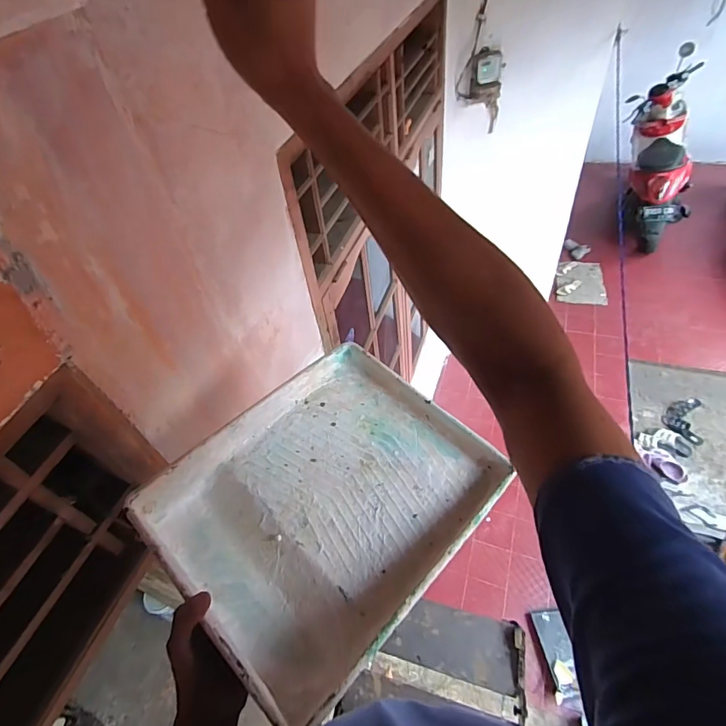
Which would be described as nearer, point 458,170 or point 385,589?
point 385,589

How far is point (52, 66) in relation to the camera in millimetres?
360

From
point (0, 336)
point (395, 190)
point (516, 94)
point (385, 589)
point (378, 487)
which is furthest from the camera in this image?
point (516, 94)

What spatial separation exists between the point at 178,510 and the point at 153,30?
22.32 inches

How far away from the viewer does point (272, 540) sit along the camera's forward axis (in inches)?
19.31

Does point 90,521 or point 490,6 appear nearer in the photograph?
point 90,521

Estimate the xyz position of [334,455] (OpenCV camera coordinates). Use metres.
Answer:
(-0.039, 0.117, 0.549)

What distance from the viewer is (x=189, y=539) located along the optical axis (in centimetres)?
49.5

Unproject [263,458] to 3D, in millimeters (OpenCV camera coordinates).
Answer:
(-127, 120, 539)

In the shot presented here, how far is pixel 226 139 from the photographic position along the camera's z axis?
631 mm

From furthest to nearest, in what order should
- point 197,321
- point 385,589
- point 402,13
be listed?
point 402,13 → point 197,321 → point 385,589

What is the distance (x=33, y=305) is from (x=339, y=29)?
33.76 inches

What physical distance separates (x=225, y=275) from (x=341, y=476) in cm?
36.9

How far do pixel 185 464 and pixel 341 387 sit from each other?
8.90 inches

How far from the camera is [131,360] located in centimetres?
50.7

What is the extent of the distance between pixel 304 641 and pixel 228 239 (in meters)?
0.554

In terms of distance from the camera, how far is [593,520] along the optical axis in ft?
0.693

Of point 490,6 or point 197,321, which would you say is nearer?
point 197,321

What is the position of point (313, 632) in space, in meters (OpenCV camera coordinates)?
(-0.052, 0.276, 0.447)

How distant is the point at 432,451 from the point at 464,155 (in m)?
2.238

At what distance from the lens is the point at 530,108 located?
2292mm

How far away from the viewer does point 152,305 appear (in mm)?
522

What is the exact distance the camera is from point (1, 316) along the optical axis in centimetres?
35.7
